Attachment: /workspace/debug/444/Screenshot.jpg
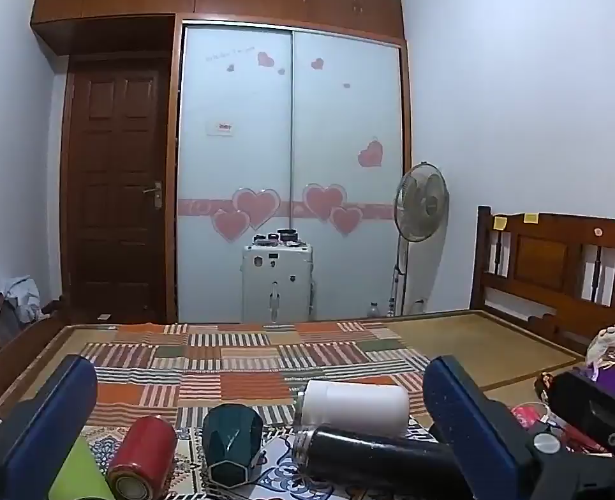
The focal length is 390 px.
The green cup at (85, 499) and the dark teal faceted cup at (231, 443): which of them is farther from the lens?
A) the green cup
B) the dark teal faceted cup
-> B)
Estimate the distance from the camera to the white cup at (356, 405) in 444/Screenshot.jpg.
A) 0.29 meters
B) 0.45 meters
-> B)
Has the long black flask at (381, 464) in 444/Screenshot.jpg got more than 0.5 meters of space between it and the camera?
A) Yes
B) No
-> B)
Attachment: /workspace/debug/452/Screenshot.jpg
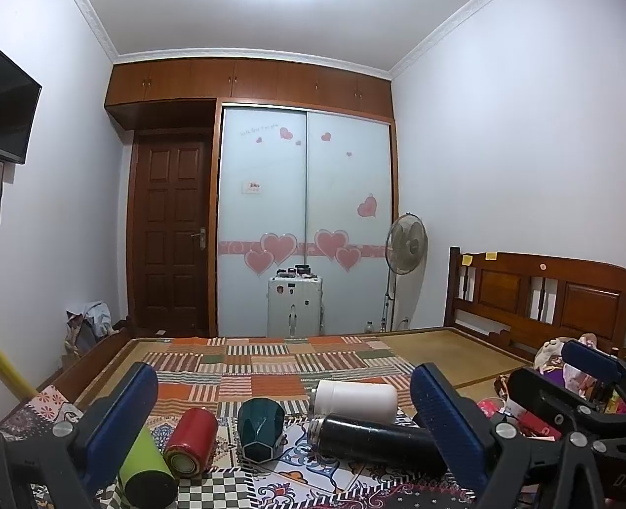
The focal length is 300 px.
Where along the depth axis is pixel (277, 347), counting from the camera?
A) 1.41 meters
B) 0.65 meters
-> A)
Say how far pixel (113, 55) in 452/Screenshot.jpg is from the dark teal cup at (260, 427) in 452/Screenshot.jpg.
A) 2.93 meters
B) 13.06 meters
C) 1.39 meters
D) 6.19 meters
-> A)
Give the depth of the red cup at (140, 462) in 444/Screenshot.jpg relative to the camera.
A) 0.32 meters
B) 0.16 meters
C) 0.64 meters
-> A)
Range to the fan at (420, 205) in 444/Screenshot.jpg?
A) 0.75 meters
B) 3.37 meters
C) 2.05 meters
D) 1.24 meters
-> C)
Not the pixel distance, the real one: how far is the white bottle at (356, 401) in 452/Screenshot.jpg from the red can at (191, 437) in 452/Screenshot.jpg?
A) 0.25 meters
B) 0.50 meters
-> A)
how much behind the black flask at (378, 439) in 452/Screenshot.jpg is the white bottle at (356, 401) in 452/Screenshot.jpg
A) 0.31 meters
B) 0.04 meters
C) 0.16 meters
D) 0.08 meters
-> D)
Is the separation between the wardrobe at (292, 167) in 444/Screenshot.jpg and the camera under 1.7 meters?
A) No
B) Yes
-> A)
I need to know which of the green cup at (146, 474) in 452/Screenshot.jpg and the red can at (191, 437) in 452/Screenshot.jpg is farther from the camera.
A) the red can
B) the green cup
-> A)
